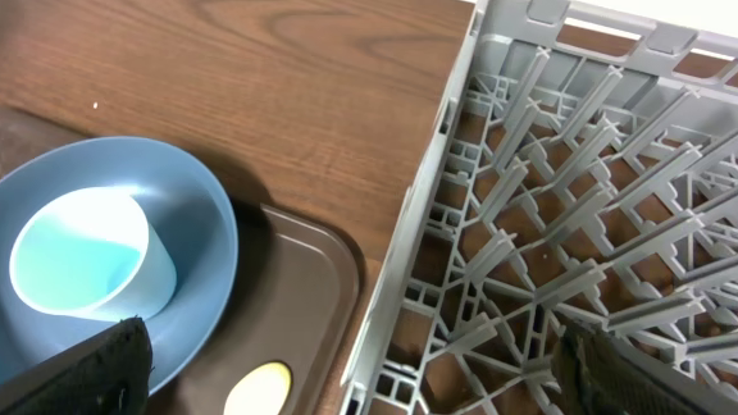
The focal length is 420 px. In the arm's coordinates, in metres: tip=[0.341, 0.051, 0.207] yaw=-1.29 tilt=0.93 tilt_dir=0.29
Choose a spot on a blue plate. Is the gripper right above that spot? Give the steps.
Blue plate: at (0, 337)
Spot straight below the gripper: (349, 395)
Offset right in the image ≈ -0.242 m
Offset up in the image ≈ 0.039 m
Image right, in the arm's axes = (cos(yaw), sin(yaw)) = (cos(-1.29), sin(-1.29)) = (0.277, -0.961)
Image up, in the arm's axes = (-sin(yaw), cos(yaw)) = (0.961, 0.277)
Move = offset right · image right + offset up · image up = -0.242 · (0.277, -0.961) + 0.039 · (0.961, 0.277) = (-0.030, 0.243) m
Target = tip + move = (0.341, 0.051) + (-0.030, 0.243) = (0.311, 0.294) m
Distance to move = √((-0.030)² + 0.243²) = 0.245 m
Lined up (within 0.02 m)? 0.245 ≥ 0.02, so no
